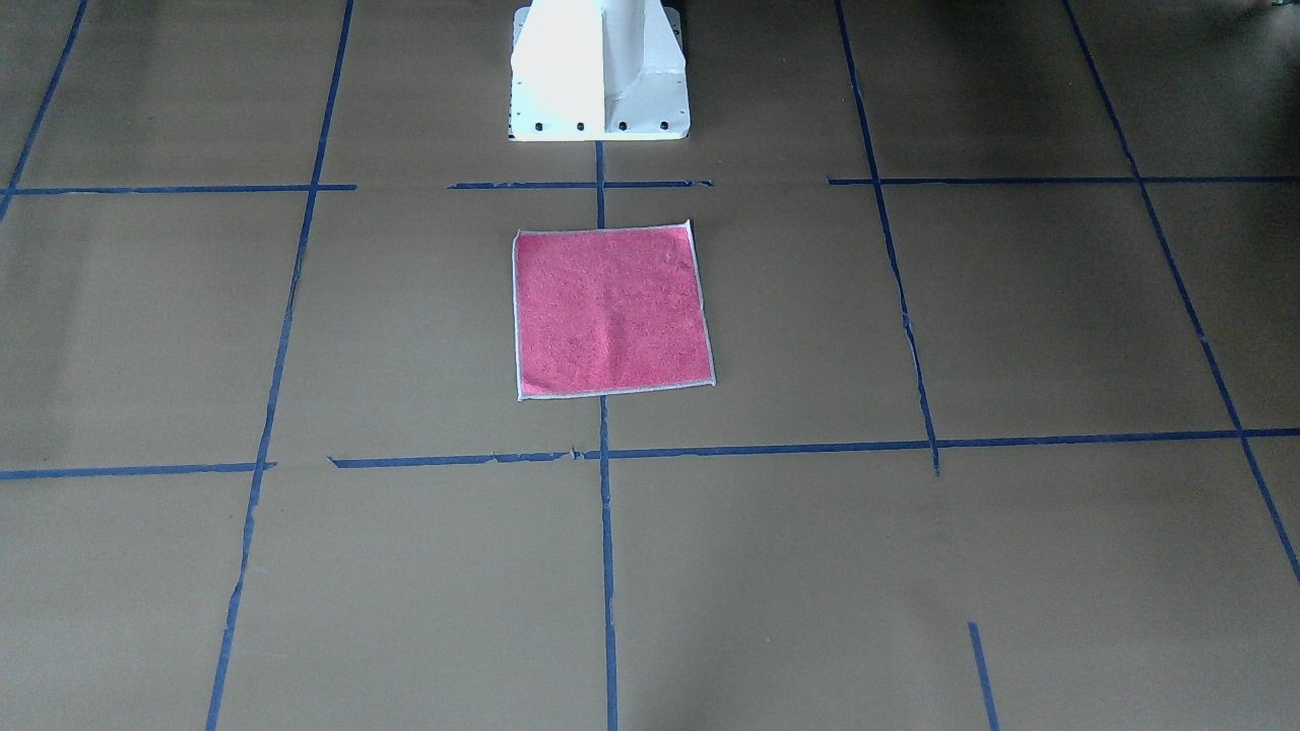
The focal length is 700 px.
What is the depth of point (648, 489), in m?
0.81
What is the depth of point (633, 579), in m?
0.78
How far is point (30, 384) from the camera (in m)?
0.84
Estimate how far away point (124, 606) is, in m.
0.75
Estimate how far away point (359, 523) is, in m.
0.79
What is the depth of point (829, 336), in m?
0.92
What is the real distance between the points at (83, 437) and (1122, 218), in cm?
138.8
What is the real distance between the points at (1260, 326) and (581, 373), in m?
0.92
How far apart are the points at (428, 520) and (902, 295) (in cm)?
66.6
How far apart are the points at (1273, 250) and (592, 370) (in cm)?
99.0
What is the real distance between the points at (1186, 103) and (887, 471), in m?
0.84
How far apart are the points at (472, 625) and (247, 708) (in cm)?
23.2
